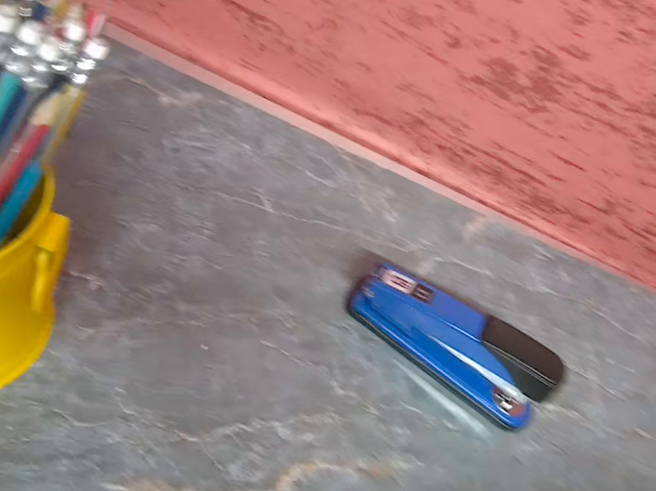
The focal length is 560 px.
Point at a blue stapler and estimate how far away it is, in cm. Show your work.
Pixel: (483, 357)
Endpoints: (368, 275), (542, 400)
Size in pixels = √((542 − 368)² + (400 − 275)²) = 214 px
Actual size ≈ 14.2 cm
Distance = focal length × actual size / size in pixels = 560 × 14.2 / 214 = 37.2 cm
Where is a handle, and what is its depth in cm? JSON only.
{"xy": [54, 231], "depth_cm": 24.1}
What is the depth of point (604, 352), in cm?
48.7
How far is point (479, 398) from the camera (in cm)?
39.8
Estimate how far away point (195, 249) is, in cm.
38.4
